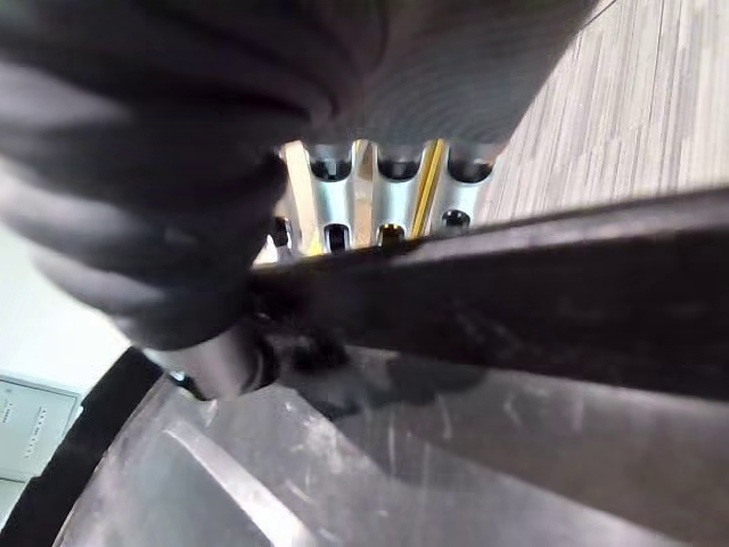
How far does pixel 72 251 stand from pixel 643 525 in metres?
0.110

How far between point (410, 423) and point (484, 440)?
0.017 metres

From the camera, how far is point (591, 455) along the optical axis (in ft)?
0.218

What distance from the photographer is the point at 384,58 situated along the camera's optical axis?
66 mm

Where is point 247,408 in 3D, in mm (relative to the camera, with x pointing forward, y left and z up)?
(150, 42, -49)

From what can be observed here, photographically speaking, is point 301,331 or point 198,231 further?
point 301,331

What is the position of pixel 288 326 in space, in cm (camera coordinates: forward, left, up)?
(11.0, 1.8, -1.1)

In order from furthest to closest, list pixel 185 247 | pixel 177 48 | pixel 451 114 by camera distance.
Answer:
1. pixel 451 114
2. pixel 185 247
3. pixel 177 48

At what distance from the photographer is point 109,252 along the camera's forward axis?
6.2 centimetres

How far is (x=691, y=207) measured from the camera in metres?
0.045

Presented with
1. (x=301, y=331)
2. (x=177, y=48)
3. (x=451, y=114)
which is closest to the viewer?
(x=177, y=48)

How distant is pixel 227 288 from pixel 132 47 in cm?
4.9

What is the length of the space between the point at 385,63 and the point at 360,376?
0.241 feet

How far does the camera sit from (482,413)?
7.5cm

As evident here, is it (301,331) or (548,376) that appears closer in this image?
(548,376)

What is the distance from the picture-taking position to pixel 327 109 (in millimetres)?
71

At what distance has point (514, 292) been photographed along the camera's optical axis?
0.063 m

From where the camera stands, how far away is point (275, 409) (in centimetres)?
12.3

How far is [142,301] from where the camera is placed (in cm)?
7.3

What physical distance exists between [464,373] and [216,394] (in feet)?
0.233

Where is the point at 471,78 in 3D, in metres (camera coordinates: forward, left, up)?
(0.074, -0.026, 0.045)

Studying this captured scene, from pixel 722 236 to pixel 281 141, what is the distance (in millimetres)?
67

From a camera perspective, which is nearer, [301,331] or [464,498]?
[464,498]
